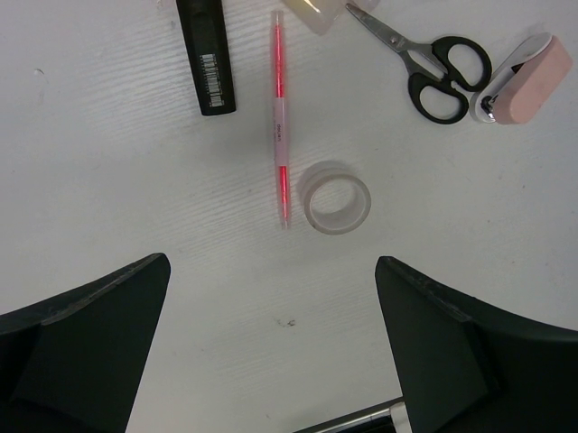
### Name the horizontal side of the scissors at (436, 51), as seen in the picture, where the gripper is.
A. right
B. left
B

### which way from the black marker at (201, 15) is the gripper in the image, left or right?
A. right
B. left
A

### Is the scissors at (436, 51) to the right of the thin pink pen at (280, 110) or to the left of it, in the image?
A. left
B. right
B

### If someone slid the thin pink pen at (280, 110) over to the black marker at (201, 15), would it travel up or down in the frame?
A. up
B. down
A

